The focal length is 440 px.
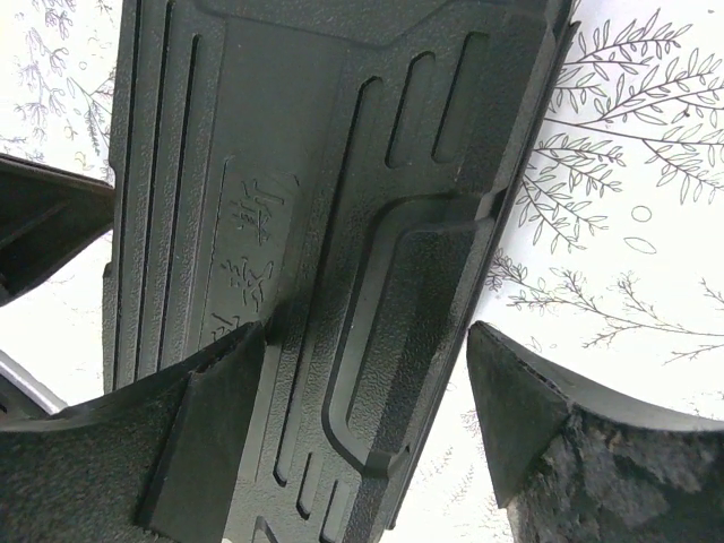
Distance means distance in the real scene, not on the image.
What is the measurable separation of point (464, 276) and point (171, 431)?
0.083 m

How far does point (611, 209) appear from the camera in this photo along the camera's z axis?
0.160 metres

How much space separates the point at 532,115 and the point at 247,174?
86mm

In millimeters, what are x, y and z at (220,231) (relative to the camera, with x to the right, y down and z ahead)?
(-50, -15, 150)

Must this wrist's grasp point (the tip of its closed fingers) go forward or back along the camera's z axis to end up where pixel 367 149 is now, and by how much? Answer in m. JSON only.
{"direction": "back", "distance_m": 0.025}

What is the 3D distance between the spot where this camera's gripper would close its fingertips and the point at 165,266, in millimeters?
78

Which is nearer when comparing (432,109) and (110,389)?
(432,109)

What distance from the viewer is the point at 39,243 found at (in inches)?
8.14

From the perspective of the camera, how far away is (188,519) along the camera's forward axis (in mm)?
88

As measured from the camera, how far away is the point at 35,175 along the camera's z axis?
0.198 metres

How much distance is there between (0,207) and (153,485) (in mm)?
182

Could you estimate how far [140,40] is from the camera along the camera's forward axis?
0.143 meters

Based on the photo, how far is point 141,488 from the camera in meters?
0.070

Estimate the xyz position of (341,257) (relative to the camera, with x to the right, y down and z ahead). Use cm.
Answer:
(-0.8, -0.6, 13.4)

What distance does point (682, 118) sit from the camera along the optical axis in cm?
14.5

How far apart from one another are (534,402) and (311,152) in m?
0.090

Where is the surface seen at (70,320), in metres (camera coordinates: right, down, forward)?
(-0.206, 0.031, 0.305)

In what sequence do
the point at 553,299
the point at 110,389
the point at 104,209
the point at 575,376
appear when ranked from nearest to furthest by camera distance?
the point at 575,376 < the point at 553,299 < the point at 110,389 < the point at 104,209

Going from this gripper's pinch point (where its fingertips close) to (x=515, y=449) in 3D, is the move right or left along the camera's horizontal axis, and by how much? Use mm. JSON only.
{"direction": "right", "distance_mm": 35}

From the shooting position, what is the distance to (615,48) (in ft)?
0.486

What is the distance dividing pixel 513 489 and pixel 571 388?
0.032 metres

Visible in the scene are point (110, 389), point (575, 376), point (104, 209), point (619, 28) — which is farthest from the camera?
point (104, 209)

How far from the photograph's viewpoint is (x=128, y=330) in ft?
0.591

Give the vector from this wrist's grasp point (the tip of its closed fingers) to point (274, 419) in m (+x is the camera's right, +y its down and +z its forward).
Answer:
(-0.032, 0.033, 0.010)

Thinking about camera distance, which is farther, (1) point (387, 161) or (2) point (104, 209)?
(2) point (104, 209)

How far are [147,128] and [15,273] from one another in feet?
0.366

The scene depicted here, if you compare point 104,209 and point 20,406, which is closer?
point 104,209
